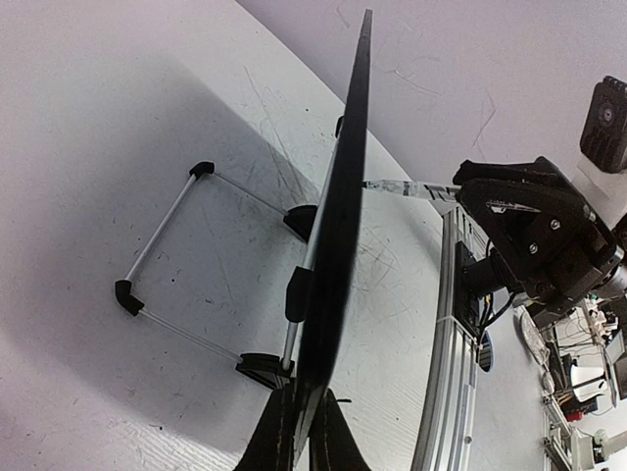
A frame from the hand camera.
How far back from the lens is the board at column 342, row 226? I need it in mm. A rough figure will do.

58 mm.

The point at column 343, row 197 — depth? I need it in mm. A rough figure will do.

61 mm.

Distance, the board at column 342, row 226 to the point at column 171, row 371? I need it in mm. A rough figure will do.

194 mm.

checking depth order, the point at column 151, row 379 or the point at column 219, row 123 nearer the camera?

The point at column 151, row 379.

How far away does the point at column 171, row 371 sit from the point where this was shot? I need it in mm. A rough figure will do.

197 mm.

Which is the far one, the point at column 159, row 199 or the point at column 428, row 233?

The point at column 428, row 233.

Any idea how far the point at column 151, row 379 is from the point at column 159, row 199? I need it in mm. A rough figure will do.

139 mm.

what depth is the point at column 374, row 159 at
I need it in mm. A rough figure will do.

565 mm.

